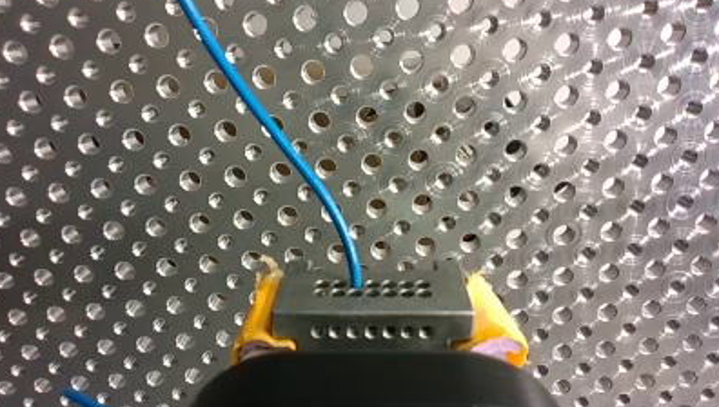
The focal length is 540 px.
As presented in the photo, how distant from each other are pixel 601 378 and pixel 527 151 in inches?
4.83

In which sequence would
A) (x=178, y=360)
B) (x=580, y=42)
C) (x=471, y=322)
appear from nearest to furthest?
(x=471, y=322), (x=580, y=42), (x=178, y=360)

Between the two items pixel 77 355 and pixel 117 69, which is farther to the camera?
pixel 77 355

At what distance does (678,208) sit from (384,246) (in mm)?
127

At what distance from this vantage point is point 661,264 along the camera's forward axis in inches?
9.57

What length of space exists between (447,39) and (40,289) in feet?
0.720

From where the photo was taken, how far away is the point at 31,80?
0.756ft

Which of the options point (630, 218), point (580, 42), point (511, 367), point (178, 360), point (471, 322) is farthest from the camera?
point (178, 360)

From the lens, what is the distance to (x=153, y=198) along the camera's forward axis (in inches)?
9.64

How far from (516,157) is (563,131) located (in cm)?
2.1

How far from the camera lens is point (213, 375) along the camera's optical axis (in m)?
0.274

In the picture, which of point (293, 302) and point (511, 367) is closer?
point (511, 367)

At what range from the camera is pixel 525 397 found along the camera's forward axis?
7.8cm

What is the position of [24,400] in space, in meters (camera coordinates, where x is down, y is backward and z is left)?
(0.103, -0.285, 0.175)

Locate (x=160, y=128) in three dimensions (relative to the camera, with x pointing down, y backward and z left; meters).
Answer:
(-0.032, -0.234, 0.084)

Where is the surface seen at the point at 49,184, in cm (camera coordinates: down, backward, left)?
(-0.8, -24.5, 13.7)

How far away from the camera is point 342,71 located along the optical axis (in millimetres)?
223

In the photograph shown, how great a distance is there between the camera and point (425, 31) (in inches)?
8.53

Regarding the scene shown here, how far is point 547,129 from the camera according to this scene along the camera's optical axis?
226 mm

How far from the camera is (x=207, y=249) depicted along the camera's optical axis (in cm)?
25.2

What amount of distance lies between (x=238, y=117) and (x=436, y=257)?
0.348 feet

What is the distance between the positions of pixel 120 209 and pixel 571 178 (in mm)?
198
